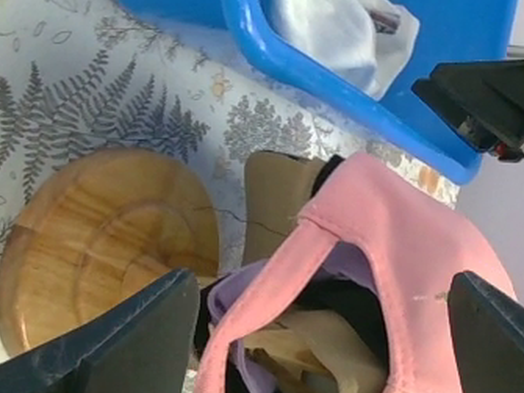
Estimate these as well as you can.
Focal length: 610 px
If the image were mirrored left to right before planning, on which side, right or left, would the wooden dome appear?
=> right
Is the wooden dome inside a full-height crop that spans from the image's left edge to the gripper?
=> yes
